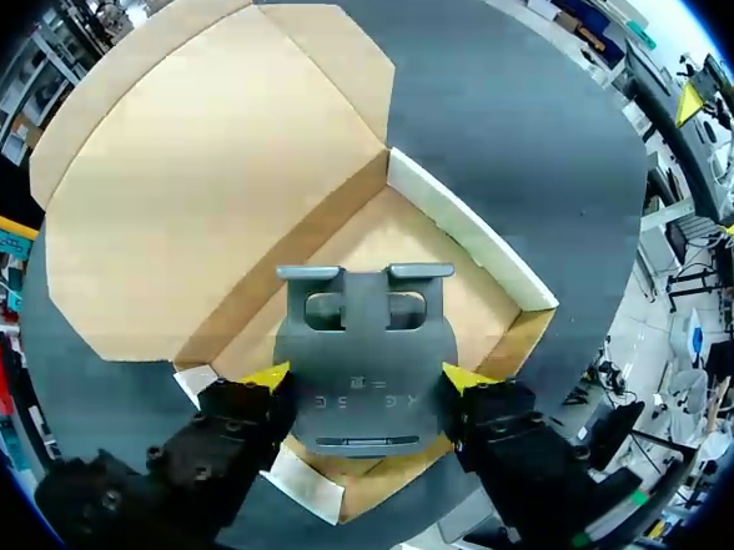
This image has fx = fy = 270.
camera to the spot at pixel [325, 364] distance pls
In centimetres, please. Roughly is fine. Return JSON.
Answer: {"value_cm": 9}
Give the 3D distance separating the spot at pixel [483, 407] and the open cardboard box at [466, 231]. In centimetres, please. Roughly is fine. Return JSON.
Answer: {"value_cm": 11}
How far does the camera sit from the open cardboard box at [466, 231] in centimetres? Roughly is fine. Return JSON.
Answer: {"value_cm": 15}
i need the depth for the spot at pixel [385, 302]
In centimetres, please. Roughly is fine. Return JSON.
Answer: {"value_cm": 9}
Checking: how far is the spot at pixel [222, 172] from my camera right now in centimetres? Roughly is fine. Return JSON.
Answer: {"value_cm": 11}
